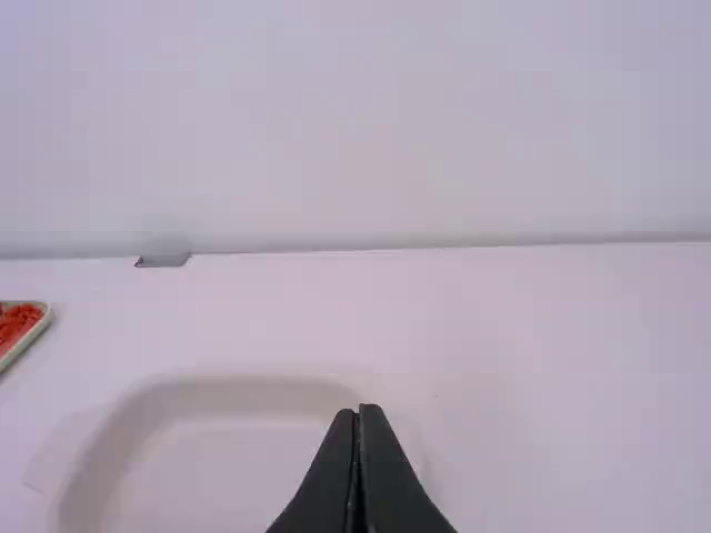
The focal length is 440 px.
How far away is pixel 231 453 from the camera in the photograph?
12.24 inches

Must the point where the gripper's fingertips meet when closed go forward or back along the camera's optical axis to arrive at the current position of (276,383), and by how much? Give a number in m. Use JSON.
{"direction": "forward", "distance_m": 0.238}

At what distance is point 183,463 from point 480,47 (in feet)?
1.633

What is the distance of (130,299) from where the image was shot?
1.604 ft

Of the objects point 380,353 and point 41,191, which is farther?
point 41,191

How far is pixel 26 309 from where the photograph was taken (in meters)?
0.454

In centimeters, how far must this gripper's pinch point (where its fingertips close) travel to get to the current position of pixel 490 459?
25.2

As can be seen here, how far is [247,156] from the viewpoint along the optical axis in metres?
0.534

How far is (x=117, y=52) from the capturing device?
475mm

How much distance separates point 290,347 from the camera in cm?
41.5

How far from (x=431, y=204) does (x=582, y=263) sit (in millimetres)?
203

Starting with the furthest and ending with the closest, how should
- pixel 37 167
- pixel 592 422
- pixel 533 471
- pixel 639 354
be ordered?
pixel 37 167, pixel 639 354, pixel 592 422, pixel 533 471

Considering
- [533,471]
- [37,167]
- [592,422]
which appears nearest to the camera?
[533,471]

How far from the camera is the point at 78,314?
46.5cm

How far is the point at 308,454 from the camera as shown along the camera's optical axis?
0.310 meters

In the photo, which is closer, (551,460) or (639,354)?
(551,460)

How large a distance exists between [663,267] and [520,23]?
13.31 inches

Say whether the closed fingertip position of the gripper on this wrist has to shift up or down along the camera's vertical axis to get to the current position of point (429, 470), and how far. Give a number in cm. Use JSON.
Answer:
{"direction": "down", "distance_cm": 10.2}

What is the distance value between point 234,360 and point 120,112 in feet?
1.090

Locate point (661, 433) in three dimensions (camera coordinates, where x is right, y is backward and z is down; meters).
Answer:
(0.228, -0.322, 0.121)

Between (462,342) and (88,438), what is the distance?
0.309 meters

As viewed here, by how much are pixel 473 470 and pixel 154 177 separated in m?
0.488

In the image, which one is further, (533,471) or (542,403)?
(542,403)

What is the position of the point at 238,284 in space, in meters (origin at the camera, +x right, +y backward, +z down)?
(-0.139, -0.512, 0.016)

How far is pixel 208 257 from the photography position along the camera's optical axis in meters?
0.573

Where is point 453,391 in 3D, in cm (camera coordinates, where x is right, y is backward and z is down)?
(8.1, -36.2, 10.0)

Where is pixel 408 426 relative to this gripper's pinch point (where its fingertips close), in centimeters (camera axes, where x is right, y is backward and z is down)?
(3.8, -23.7, 8.4)
